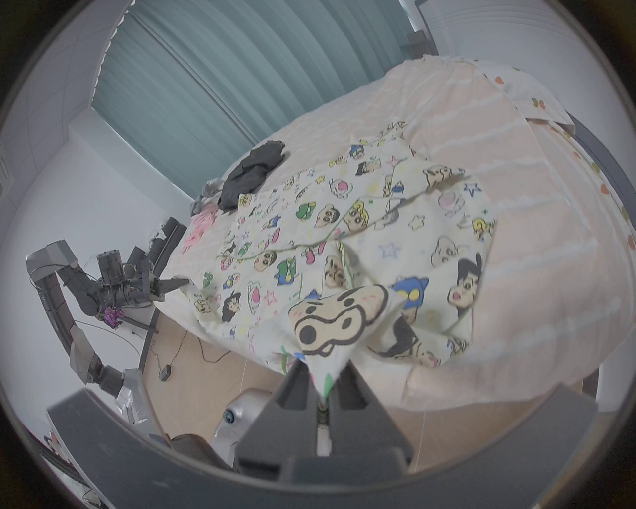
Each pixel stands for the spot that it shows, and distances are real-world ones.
The distance separating the point at column 424, row 320 and the point at column 428, row 123 is roughly 35.6 cm.
The distance separating the point at column 318, row 133 and the point at column 344, row 197 is roughly 50.5 cm.
The distance separating the point at column 291, row 139 and the point at column 176, row 330 is roughly 193.7 cm.
The point at column 318, row 133 is at a depth of 60.9 cm.
In this photo, of the point at column 291, row 139 and the point at column 423, row 282, the one closer to the camera is the point at column 423, row 282.
In this photo, of the point at column 176, row 330 and the point at column 428, row 123, the one closer to the camera is the point at column 428, row 123.
